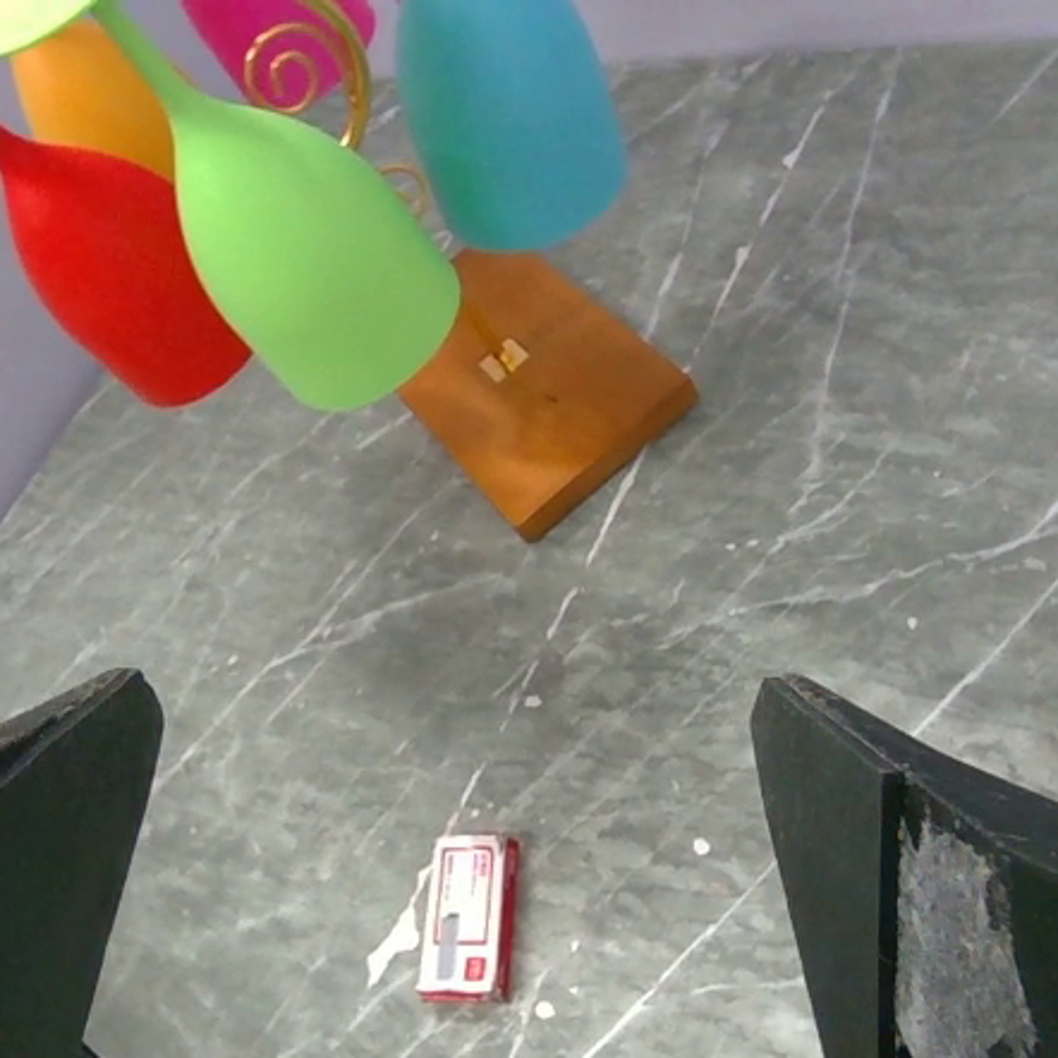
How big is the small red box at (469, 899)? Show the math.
Actual span ≈ 6.8 cm
Endpoints: (462, 999), (474, 837)
Span in the image = √((474 - 462)² + (999 - 837)²) = 162 px
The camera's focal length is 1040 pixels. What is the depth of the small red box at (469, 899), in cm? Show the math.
Depth = focal length × actual span / span in the image = 1040 × 6.8 / 162 = 43.7 cm
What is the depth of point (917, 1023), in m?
0.093
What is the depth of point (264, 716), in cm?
58.5
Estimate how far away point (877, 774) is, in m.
0.101
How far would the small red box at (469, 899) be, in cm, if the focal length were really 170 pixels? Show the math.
Depth = focal length × actual span / span in the image = 170 × 6.8 / 162 = 7.1 cm
